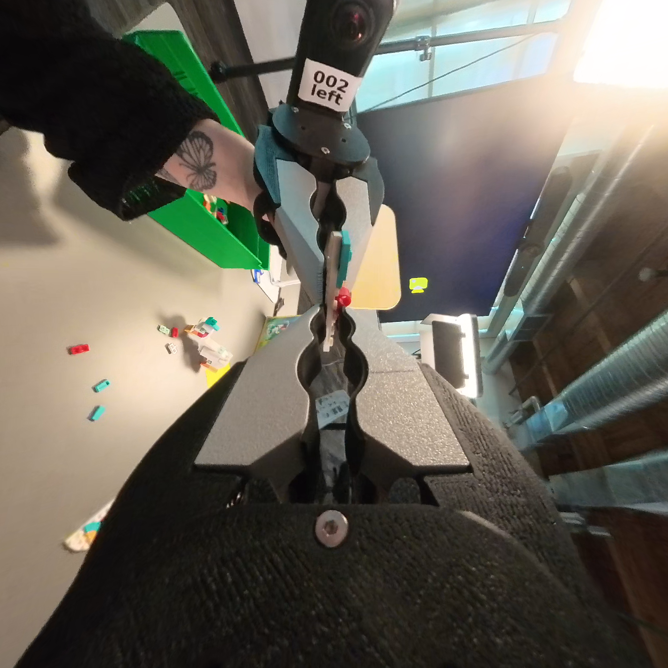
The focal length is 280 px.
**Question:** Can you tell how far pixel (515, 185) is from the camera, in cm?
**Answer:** 153.2 cm.

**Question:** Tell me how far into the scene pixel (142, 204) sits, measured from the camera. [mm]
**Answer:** 289 mm.

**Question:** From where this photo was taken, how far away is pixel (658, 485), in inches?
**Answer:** 80.6 in.

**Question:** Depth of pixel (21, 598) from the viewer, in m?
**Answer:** 0.252 m.

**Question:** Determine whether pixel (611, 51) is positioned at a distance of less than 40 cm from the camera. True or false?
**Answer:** False.

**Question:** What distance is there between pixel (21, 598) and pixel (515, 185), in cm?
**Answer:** 208.5 cm.

